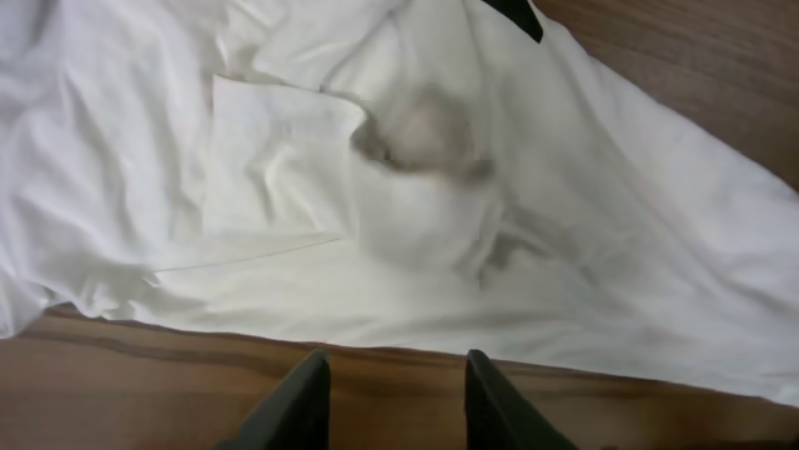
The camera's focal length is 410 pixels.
Q1. In the photo, does the white cloth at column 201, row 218 appear to the left of the hand? Return JSON.
A1. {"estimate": true}

Q2. Is the white cloth beyond where the jaws end up after a 0.2 meters advance along their pointing direction? Return JSON.
A2. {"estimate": false}

